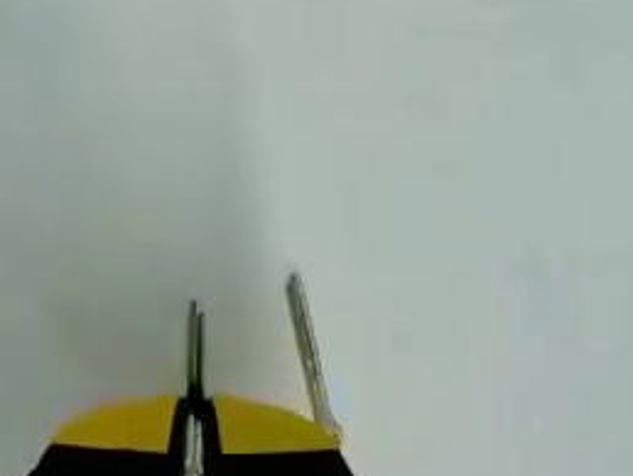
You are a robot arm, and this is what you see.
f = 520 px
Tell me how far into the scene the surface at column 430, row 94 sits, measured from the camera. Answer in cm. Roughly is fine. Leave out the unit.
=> 16
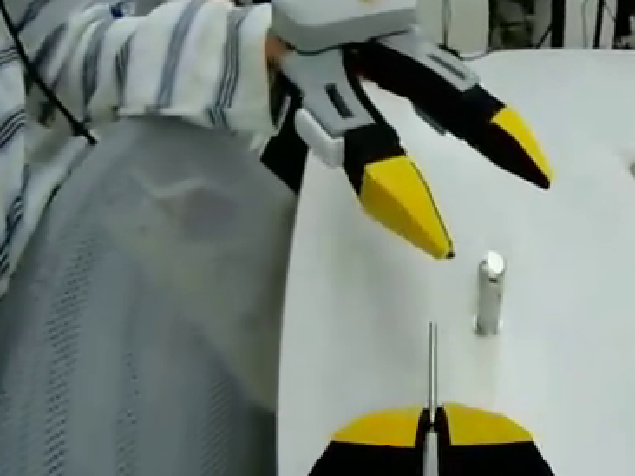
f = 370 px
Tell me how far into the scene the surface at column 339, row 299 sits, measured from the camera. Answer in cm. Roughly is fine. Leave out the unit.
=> 25
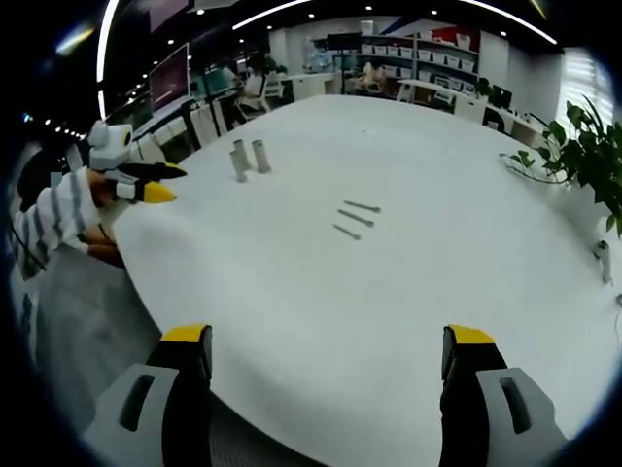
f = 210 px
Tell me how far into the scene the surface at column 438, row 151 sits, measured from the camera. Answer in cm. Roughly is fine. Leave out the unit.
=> 40
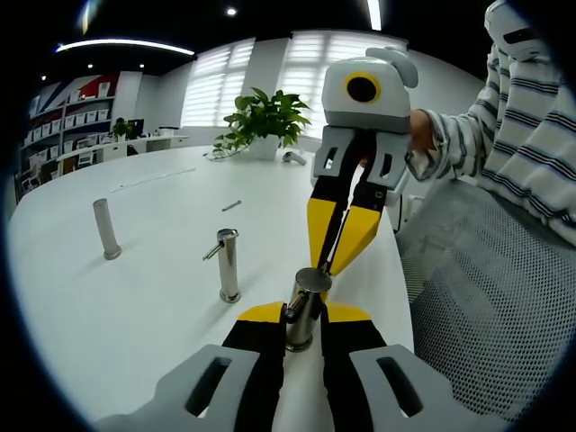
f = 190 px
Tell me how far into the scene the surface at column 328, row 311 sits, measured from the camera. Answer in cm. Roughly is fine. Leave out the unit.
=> 9
